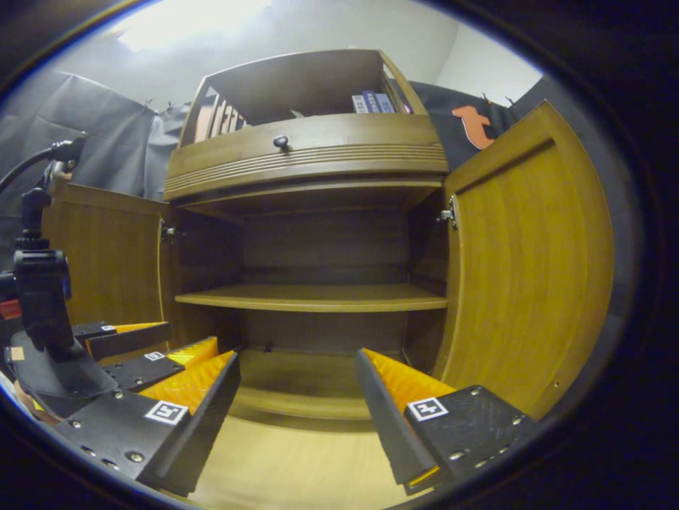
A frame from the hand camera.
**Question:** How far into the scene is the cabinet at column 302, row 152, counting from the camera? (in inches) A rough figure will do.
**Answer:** About 13 in.

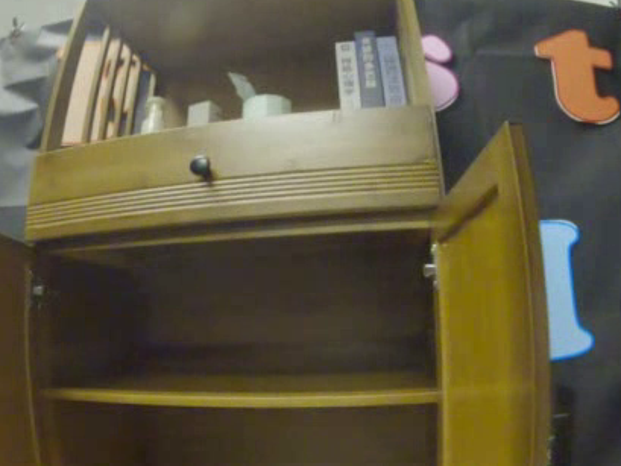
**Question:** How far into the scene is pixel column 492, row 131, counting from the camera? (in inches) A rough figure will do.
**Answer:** About 34 in.

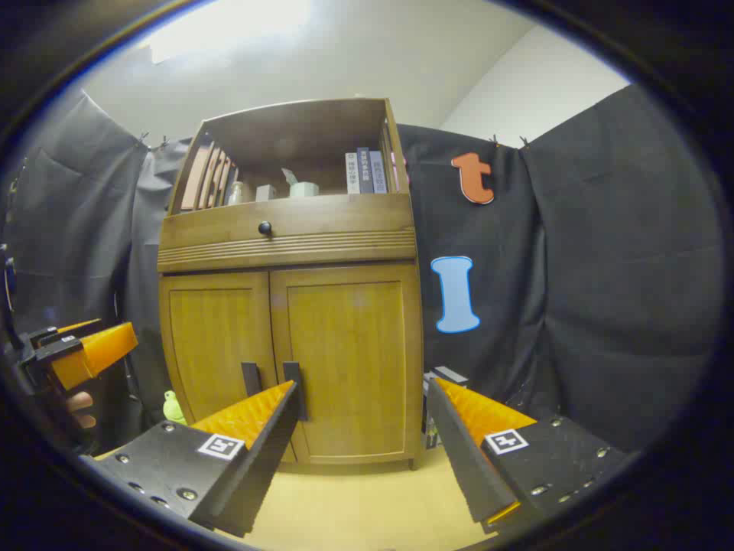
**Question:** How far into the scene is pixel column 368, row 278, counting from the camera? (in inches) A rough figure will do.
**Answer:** About 18 in.

